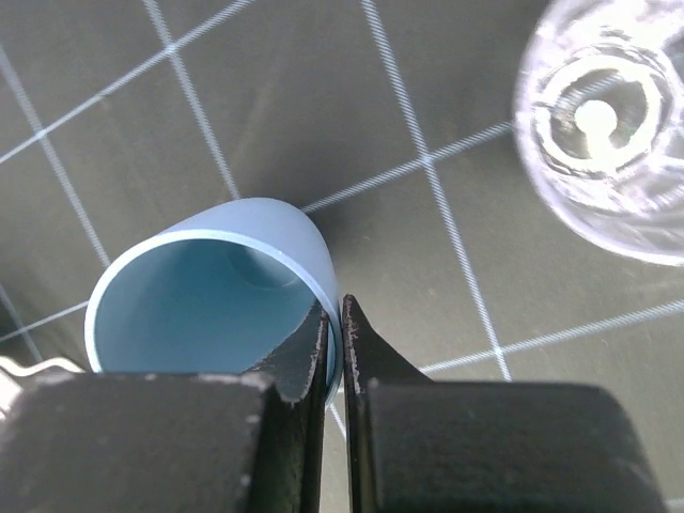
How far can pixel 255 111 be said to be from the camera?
0.223 meters

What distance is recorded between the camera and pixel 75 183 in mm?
264

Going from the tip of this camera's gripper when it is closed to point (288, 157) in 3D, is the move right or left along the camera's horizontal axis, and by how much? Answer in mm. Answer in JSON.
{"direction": "left", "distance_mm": 27}

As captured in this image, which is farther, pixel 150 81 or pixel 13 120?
pixel 13 120

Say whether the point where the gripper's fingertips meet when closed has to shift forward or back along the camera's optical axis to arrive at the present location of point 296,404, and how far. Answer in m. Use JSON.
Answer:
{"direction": "back", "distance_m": 0.108}

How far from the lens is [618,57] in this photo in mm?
176

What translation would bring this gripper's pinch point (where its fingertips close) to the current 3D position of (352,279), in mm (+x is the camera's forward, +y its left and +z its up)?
(84, -8, 5)

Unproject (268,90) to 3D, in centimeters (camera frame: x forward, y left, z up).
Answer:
(21.8, 3.9, 8.7)

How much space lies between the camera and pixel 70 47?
241 mm

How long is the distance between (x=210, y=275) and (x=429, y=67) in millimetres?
141

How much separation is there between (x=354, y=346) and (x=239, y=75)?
0.583 ft

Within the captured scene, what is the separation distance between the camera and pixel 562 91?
7.27 inches

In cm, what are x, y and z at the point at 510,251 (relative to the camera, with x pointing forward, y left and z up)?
(20.8, -8.3, 0.2)

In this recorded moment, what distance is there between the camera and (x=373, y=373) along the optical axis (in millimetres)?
83

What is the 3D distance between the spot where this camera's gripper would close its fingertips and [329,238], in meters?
0.086

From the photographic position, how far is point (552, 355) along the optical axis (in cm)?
21.6

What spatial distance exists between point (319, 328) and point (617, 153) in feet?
0.530

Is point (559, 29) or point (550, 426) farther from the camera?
point (559, 29)

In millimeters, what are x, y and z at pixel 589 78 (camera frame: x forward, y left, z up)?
(181, -108, 78)

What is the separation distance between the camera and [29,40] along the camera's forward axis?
0.246m

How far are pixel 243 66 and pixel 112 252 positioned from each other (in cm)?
14.8

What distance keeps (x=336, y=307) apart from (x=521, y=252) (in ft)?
0.399

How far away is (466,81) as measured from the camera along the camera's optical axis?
0.635 feet

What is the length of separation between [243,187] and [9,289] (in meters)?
0.210

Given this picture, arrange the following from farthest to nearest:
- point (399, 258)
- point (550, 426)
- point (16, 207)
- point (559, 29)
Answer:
point (16, 207)
point (399, 258)
point (559, 29)
point (550, 426)

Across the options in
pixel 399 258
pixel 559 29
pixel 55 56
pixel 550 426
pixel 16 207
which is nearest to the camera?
pixel 550 426

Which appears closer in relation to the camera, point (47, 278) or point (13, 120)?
point (13, 120)
